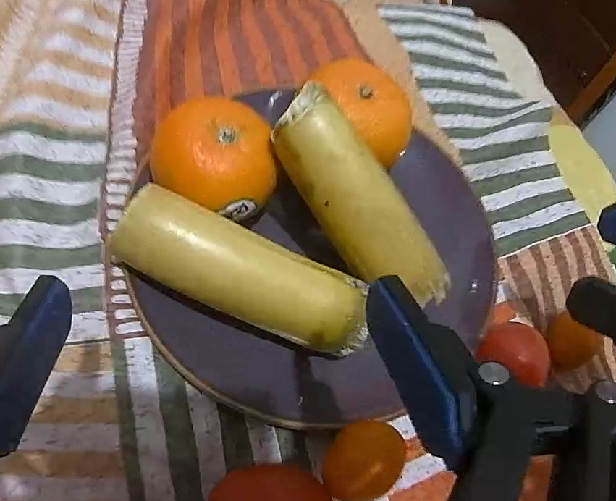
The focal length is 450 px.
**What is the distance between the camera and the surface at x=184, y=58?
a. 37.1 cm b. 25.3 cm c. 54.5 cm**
b. 25.3 cm

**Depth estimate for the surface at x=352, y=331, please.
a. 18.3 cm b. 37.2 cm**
a. 18.3 cm

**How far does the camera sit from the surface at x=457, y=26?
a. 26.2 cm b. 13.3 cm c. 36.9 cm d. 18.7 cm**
c. 36.9 cm

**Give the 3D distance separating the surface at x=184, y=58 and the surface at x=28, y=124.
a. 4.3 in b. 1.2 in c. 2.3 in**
a. 4.3 in

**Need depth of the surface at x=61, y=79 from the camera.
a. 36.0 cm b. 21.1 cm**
b. 21.1 cm

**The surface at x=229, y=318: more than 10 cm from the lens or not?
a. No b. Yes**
b. Yes

